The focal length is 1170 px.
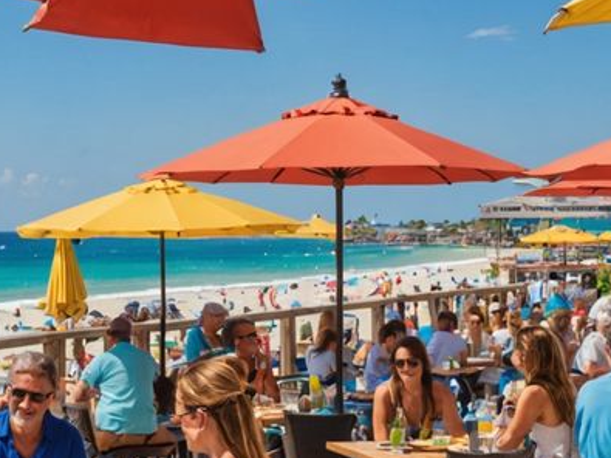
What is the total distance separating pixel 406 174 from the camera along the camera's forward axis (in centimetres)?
782

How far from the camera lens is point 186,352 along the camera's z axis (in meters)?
9.19

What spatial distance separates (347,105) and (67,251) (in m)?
13.3

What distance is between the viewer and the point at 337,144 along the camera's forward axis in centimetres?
646

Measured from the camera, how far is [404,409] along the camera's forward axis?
6.34 metres

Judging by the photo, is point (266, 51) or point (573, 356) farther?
point (573, 356)

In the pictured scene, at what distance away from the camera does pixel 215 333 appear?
29.8ft

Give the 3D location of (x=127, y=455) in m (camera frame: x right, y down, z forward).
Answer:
(-1.13, 1.44, 7.36)

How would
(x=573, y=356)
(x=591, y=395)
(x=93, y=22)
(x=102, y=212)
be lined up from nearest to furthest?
(x=93, y=22)
(x=591, y=395)
(x=102, y=212)
(x=573, y=356)

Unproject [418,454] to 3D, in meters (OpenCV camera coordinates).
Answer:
(0.54, 1.08, 5.73)

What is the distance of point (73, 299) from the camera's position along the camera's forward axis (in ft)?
63.9

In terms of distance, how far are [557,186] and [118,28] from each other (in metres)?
4.84

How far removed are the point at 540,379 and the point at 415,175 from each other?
7.52ft

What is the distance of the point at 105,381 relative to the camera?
7381mm

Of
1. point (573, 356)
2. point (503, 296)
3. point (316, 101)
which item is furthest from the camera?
point (503, 296)

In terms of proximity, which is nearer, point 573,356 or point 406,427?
point 406,427

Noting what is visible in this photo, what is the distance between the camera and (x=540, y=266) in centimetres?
4400

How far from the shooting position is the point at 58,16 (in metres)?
3.85

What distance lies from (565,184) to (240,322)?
236 cm

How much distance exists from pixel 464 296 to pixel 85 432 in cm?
1143

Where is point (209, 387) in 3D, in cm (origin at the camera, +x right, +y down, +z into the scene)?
(-28, 47, 347)

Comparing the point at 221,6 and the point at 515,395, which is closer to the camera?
the point at 221,6

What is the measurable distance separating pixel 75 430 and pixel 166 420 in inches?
120
